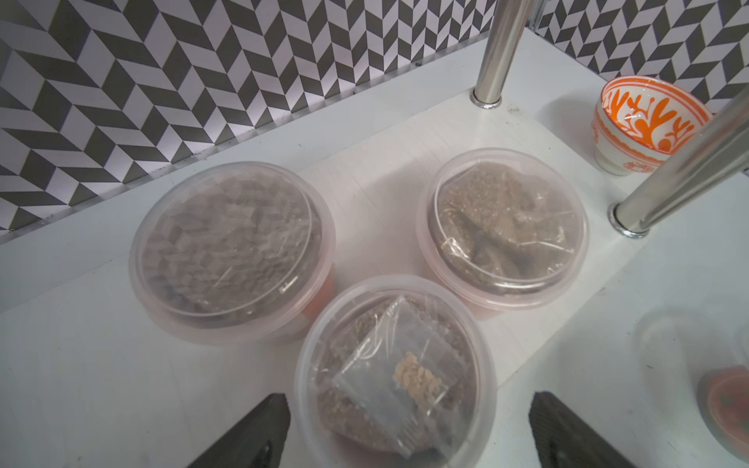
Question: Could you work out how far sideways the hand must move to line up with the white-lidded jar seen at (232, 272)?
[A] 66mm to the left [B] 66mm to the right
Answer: A

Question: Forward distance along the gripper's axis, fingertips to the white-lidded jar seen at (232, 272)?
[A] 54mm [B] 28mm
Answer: B

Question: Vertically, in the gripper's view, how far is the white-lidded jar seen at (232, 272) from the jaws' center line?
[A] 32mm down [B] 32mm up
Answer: B

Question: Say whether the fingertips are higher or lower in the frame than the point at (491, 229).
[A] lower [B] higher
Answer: A

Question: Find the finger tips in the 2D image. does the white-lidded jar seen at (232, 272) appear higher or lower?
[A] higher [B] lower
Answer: A

